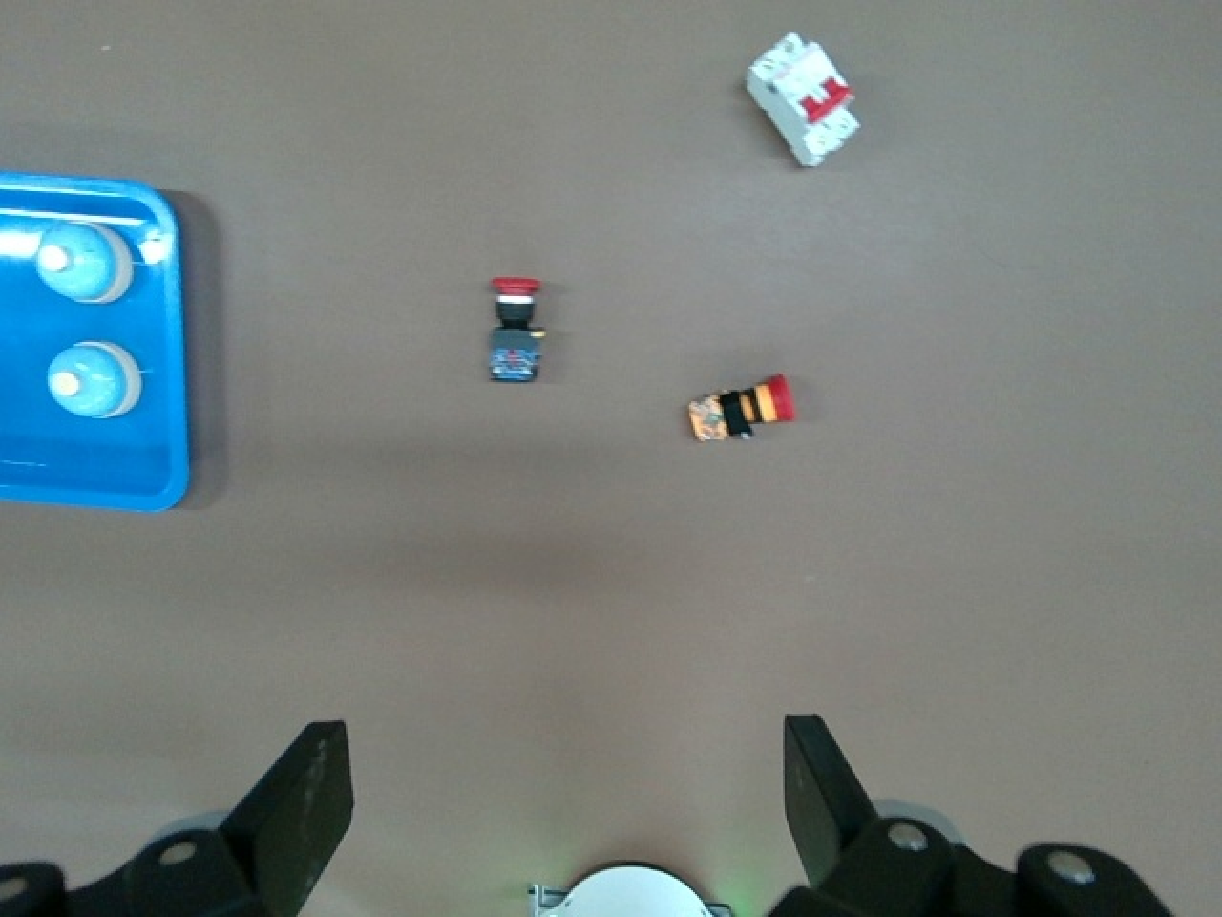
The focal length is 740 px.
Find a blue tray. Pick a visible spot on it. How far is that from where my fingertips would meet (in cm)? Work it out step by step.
Where the fingertips would meet: pixel (567, 730), depth ≈ 16.4 cm
Blue tray: pixel (121, 463), depth ≈ 63.5 cm
Forward = object depth - fingertip depth = 63.5 - 16.4 = 47.1 cm
Right of the fingertips ≈ -41.8 cm
Down from the fingertips ≈ -5.8 cm
Total distance = √(forward² + right² + down²) = √(47.1² + (-41.8)² + (-5.8)²) = 63.2 cm
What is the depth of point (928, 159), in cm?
54.5
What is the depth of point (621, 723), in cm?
65.0
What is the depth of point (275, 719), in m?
0.674
